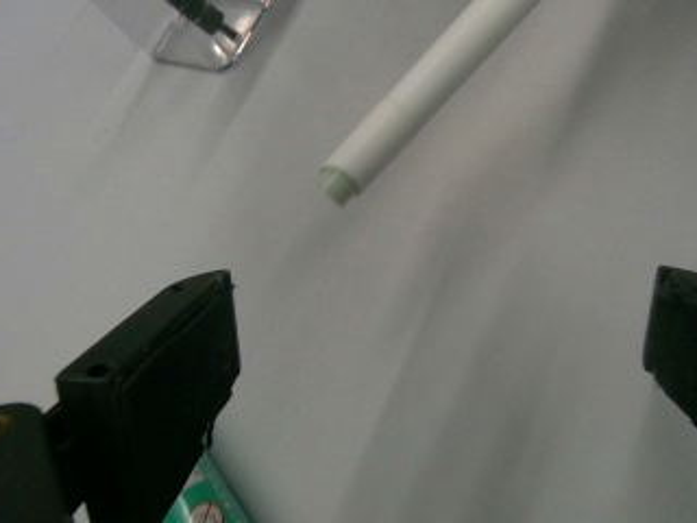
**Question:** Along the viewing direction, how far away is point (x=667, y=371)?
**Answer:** about 81 millimetres

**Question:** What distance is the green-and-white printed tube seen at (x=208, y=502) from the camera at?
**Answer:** about 145 millimetres

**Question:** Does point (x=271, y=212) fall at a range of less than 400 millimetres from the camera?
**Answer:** yes

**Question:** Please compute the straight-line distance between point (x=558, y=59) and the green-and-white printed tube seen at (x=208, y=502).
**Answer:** about 196 millimetres

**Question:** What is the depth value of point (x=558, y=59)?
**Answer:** about 175 millimetres

